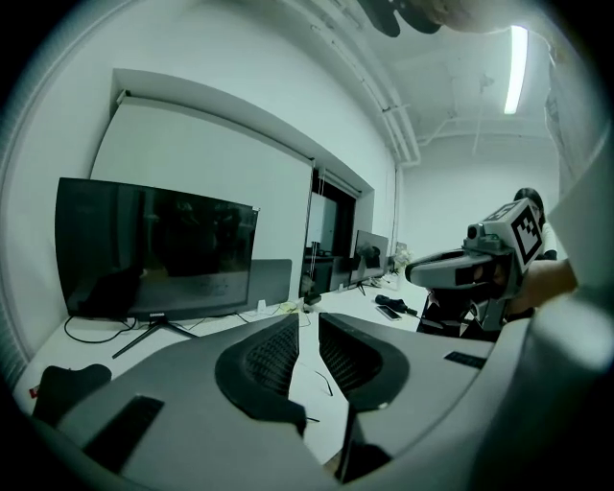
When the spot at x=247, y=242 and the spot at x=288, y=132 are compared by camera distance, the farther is the spot at x=288, y=132.
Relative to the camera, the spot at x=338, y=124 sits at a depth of 1045 millimeters.
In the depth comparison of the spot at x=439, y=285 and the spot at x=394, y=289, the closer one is the spot at x=439, y=285.
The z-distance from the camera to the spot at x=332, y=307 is 795 millimeters.
